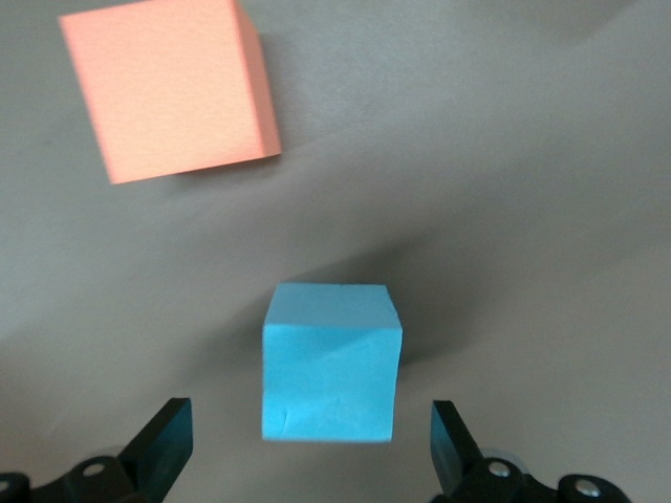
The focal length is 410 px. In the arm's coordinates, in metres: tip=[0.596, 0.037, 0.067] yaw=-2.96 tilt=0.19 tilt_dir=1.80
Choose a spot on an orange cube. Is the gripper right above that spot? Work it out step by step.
Orange cube: pixel (168, 86)
Spot straight below the gripper: (315, 384)
Gap right in the picture ~ -0.049 m
Gap up in the picture ~ 0.125 m
Picture right, in the arm's axes = (cos(yaw), sin(yaw)) = (cos(-2.96), sin(-2.96)) = (-0.984, -0.181)
Picture up, in the arm's axes = (-sin(yaw), cos(yaw)) = (0.181, -0.984)
Move = gap right * picture right + gap up * picture up = -0.049 * (-0.984, -0.181) + 0.125 * (0.181, -0.984) = (0.071, -0.114) m
Goal = tip + move = (0.596, 0.037) + (0.071, -0.114) = (0.667, -0.077) m
Length of the move = sqrt(0.071**2 + (-0.114)**2) = 0.134 m
Lined up (within 0.02 m)? 0.134 >= 0.02, so no
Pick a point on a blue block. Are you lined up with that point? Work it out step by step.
Blue block: pixel (332, 362)
Spot straight below the gripper: (315, 384)
Gap right in the picture ~ 0.008 m
Gap up in the picture ~ 0.011 m
Picture right, in the arm's axes = (cos(yaw), sin(yaw)) = (cos(-2.96), sin(-2.96)) = (-0.984, -0.181)
Picture up, in the arm's axes = (-sin(yaw), cos(yaw)) = (0.181, -0.984)
Move = gap right * picture right + gap up * picture up = 0.008 * (-0.984, -0.181) + 0.011 * (0.181, -0.984) = (-0.006, -0.012) m
Goal = tip + move = (0.596, 0.037) + (-0.006, -0.012) = (0.590, 0.025) m
Length of the move = sqrt((-0.006)**2 + (-0.012)**2) = 0.013 m
Lined up (within 0.02 m)? 0.013 < 0.02, so yes
